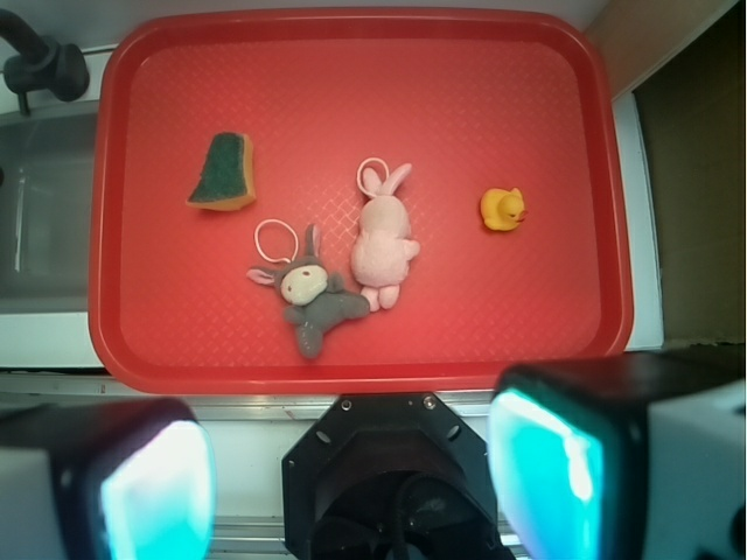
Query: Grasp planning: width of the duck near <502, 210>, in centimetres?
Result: 3.2 cm.
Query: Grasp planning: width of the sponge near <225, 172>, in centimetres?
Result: 3.5 cm.
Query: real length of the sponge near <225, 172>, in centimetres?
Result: 5.8 cm.
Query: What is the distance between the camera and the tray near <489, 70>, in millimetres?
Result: 306 mm.
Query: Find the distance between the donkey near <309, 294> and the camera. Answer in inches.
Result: 10.7 in.
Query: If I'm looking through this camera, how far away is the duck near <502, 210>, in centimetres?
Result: 28.6 cm.
